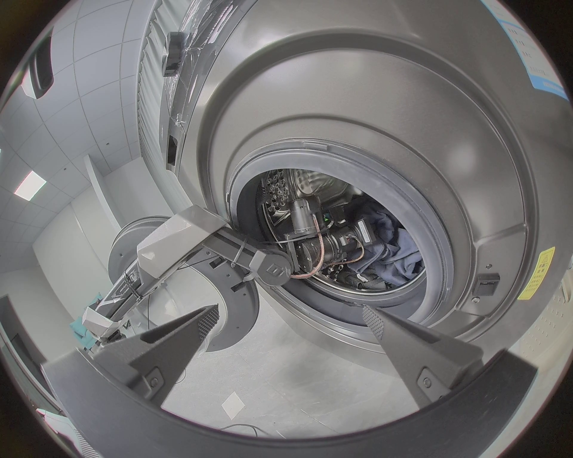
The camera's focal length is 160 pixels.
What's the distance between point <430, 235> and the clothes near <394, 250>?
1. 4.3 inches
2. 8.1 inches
2. 8.1 inches
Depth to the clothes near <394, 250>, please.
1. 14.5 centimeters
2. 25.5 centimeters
2. 25.5 centimeters
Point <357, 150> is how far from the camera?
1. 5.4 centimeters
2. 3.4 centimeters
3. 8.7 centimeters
3. 8.7 centimeters
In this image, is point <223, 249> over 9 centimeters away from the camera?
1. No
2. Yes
2. Yes
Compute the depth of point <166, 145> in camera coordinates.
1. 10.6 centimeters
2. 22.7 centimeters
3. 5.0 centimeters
2. 22.7 centimeters
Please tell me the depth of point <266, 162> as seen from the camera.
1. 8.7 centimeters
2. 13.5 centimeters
2. 13.5 centimeters
